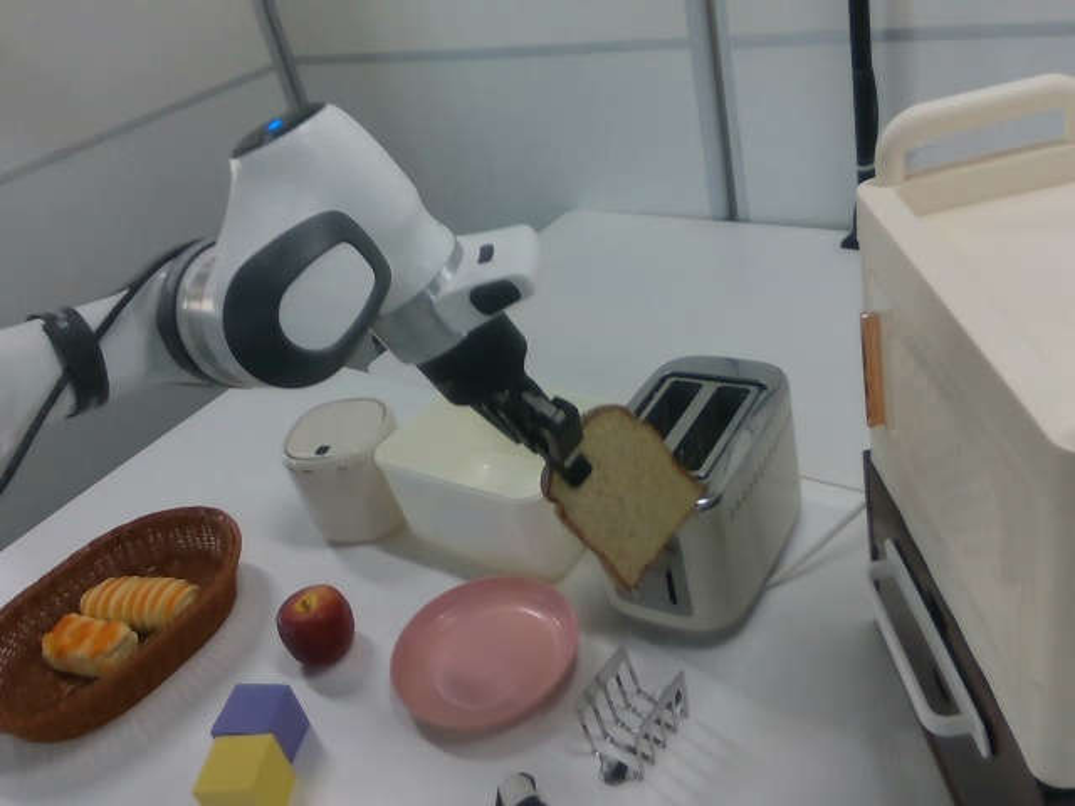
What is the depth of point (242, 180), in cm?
61.4
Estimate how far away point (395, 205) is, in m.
0.65
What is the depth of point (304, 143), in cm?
60.8
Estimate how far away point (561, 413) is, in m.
0.73
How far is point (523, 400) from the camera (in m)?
0.73
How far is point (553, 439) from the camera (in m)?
0.74
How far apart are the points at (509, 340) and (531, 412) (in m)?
0.06
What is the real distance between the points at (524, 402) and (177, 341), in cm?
23.9
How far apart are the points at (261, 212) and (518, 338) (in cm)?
21.0
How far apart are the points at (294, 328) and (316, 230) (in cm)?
6.1
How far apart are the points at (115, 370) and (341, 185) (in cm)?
18.8
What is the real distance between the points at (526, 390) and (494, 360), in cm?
3.7
